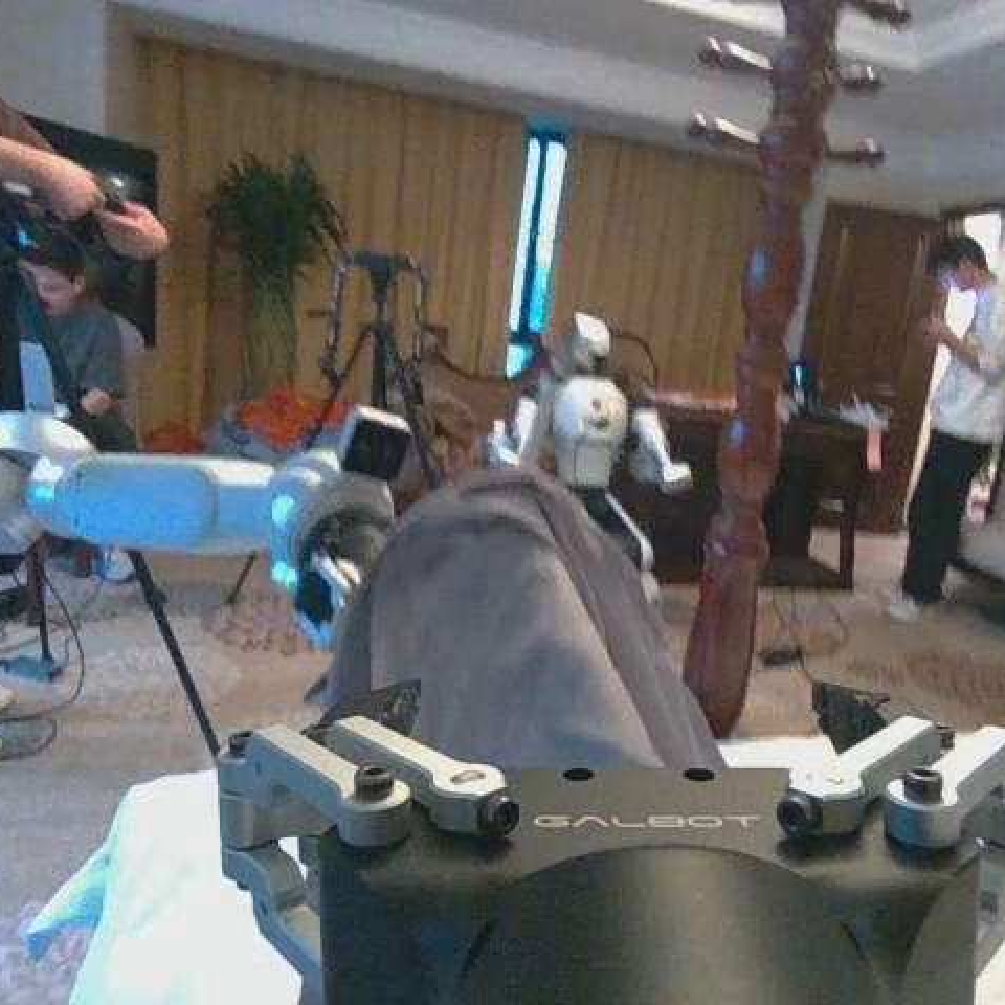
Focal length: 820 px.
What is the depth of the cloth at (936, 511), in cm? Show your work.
Physical size ~ 77.8 cm
Opposite edges: (909, 596), (961, 439)
Apparent size = sqrt((961 - 909)**2 + (596 - 439)**2) = 165 px
Depth = focal length * physical size / apparent size = 820 * 77.8 / 165 = 386.6 cm
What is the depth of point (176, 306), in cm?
457.6
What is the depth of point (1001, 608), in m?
4.055
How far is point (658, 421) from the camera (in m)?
3.066
